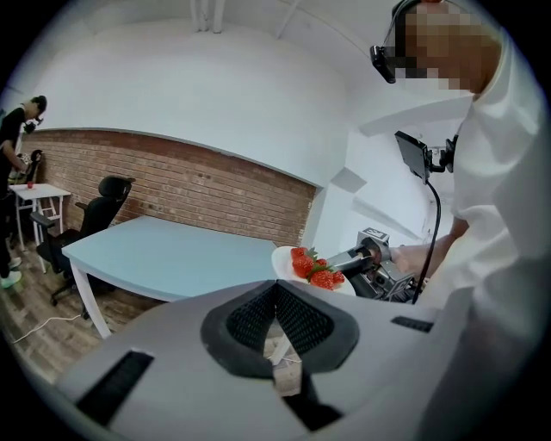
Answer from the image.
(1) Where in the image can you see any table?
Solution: [163, 250]
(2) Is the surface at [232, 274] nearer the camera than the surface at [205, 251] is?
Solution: Yes
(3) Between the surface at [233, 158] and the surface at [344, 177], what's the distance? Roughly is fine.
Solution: Roughly 105 cm
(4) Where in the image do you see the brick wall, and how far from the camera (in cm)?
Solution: [188, 184], 96 cm
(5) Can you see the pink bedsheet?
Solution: No
